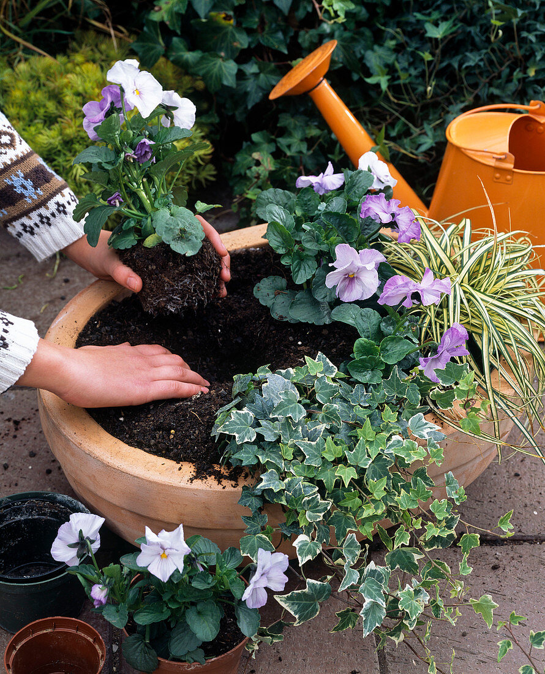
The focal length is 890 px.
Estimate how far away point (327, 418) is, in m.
0.74
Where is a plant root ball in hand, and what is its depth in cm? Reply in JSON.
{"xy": [174, 277], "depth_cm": 83.8}
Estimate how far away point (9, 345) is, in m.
0.74
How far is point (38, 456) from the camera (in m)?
1.00
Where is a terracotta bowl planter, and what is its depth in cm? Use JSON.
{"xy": [160, 478], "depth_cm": 74.0}
